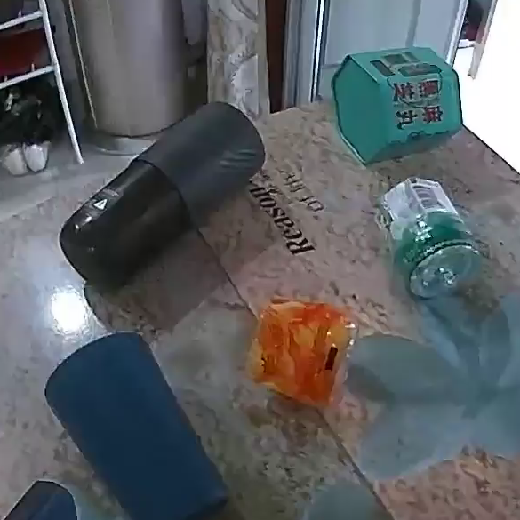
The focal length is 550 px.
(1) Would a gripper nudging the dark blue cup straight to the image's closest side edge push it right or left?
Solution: left
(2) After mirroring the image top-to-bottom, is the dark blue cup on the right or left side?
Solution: left
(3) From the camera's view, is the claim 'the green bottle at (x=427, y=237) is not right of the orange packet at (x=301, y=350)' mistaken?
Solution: yes
